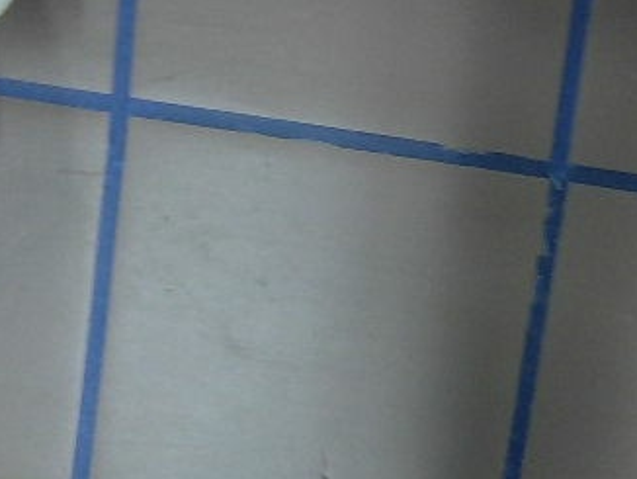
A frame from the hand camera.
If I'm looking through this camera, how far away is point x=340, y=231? approx. 49.3 cm
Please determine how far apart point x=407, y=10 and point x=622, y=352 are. approx. 22.0 cm
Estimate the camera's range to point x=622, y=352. approx. 49.6 cm
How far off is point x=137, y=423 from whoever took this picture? approx. 51.4 cm
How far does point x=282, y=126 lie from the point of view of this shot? approx. 48.7 cm
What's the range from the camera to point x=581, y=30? approx. 47.2 cm
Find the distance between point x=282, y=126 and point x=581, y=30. approx. 16.6 cm
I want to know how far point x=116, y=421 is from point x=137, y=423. approx. 1.2 cm
